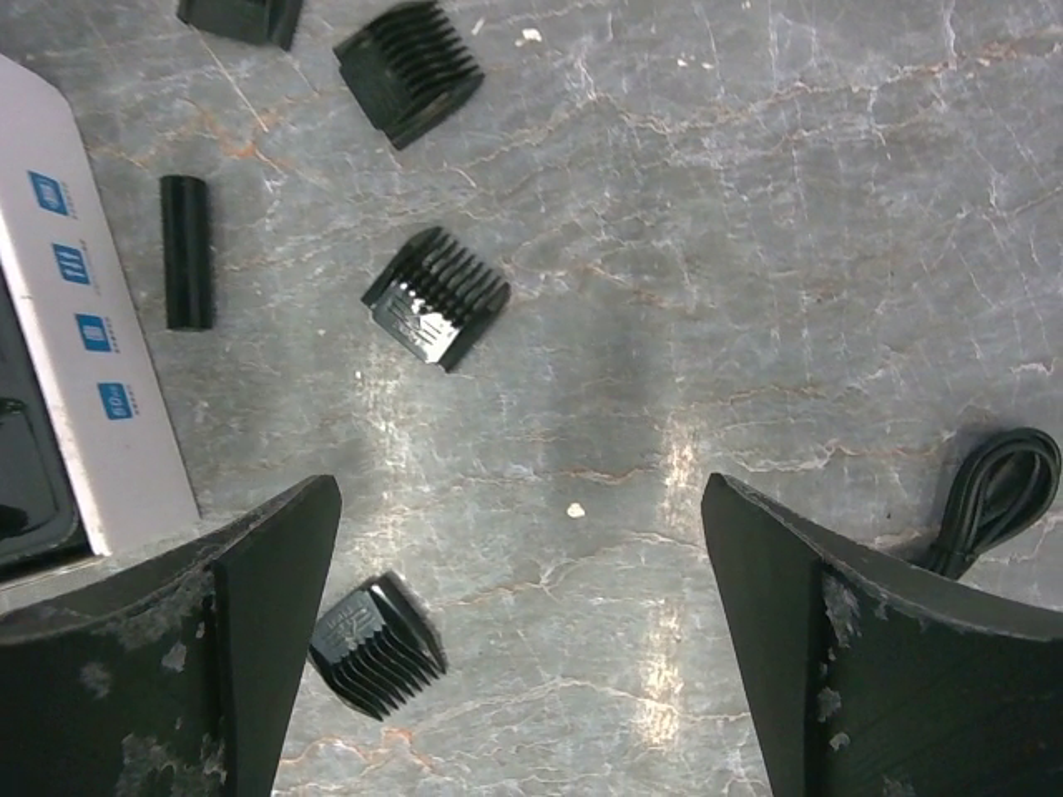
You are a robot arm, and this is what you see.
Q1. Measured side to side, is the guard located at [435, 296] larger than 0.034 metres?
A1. yes

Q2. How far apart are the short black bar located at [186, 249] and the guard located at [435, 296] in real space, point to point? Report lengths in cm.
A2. roughly 11.1 centimetres

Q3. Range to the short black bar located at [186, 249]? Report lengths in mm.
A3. I'd estimate 278 millimetres.

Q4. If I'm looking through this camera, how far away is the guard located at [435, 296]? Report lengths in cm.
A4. That's 27.3 centimetres.

